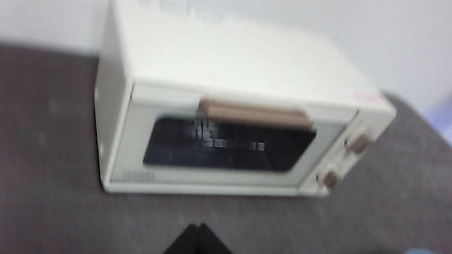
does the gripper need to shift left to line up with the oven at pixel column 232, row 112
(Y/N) N
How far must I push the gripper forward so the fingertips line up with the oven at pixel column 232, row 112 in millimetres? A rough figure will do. 268mm
